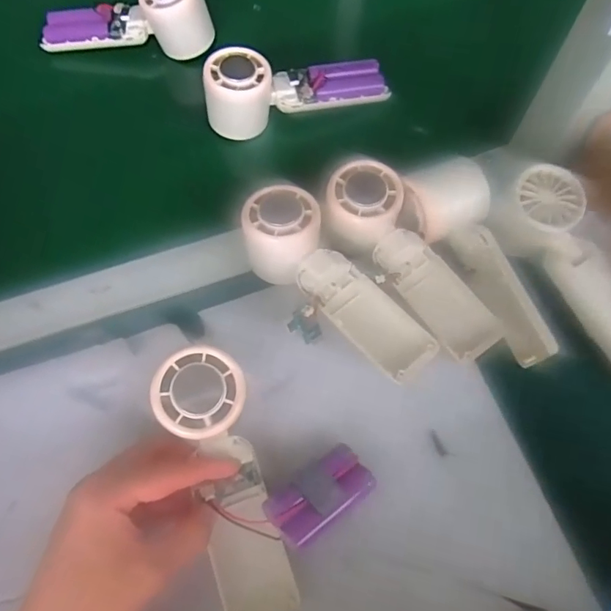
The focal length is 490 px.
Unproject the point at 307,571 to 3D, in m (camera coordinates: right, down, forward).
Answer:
(0.001, 0.163, 0.303)

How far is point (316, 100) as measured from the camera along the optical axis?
438 millimetres

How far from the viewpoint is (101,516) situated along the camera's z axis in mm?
256

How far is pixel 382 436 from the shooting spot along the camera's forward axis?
339 mm

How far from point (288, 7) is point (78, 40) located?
22.4 cm

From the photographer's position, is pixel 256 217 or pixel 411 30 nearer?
pixel 256 217

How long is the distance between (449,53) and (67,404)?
560mm

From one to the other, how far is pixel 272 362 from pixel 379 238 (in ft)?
0.398

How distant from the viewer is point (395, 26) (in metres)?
0.604

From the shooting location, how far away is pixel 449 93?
598mm

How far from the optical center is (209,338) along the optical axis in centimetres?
36.4

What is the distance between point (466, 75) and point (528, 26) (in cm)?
7.8

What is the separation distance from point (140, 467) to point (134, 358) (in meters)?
0.095

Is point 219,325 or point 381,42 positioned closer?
point 219,325

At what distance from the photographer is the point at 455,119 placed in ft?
1.978

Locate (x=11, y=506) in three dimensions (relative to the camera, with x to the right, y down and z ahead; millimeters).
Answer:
(-192, 132, 323)

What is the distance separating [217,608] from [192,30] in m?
0.474

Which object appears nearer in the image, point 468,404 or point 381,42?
point 468,404

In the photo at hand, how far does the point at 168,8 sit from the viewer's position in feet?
1.460

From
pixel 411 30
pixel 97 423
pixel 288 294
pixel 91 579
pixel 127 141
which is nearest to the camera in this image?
pixel 91 579

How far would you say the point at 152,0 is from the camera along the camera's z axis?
17.55 inches

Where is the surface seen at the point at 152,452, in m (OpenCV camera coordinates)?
(-0.095, 0.091, 0.305)

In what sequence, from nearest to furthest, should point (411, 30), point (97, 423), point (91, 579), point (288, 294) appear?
1. point (91, 579)
2. point (97, 423)
3. point (288, 294)
4. point (411, 30)
